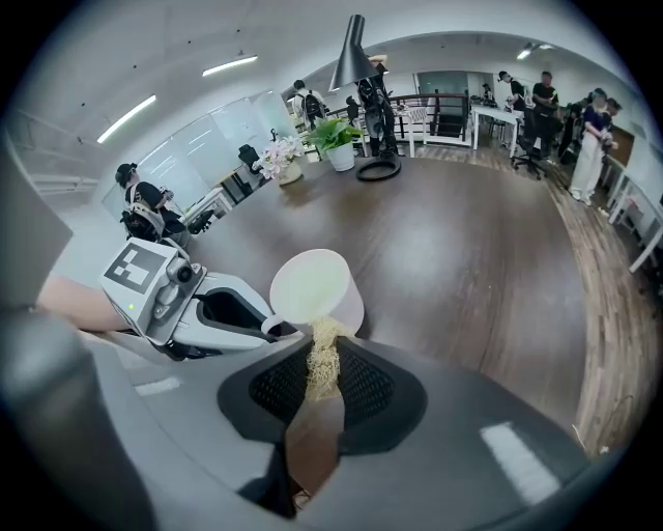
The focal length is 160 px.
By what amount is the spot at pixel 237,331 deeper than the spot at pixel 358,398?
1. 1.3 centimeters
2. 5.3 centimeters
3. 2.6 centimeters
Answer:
2. 5.3 centimeters
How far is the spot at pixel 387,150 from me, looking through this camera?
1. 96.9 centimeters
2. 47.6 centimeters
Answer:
2. 47.6 centimeters
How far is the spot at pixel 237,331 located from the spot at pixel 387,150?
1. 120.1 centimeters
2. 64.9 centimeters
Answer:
2. 64.9 centimeters
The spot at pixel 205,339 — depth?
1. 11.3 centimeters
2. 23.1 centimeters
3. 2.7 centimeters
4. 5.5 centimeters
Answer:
1. 11.3 centimeters
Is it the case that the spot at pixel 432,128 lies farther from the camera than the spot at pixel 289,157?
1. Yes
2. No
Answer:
1. Yes
